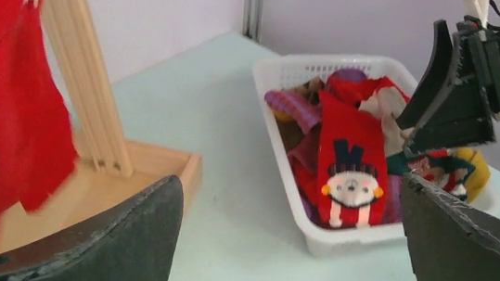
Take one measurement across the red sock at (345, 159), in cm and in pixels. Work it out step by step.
Actual size ≈ 7.9 cm
Edges: (318, 159), (385, 161)
Size in pixels = sqrt((385 - 318)^2 + (161 - 159)^2) = 67 px
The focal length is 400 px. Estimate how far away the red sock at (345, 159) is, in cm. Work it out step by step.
Depth = focal length * actual size / size in pixels = 400 * 7.9 / 67 = 47.2 cm
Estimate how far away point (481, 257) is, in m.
0.084
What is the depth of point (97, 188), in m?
0.531
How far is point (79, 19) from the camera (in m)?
0.395
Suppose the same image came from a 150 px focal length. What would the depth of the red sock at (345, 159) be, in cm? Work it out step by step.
Depth = focal length * actual size / size in pixels = 150 * 7.9 / 67 = 17.7 cm
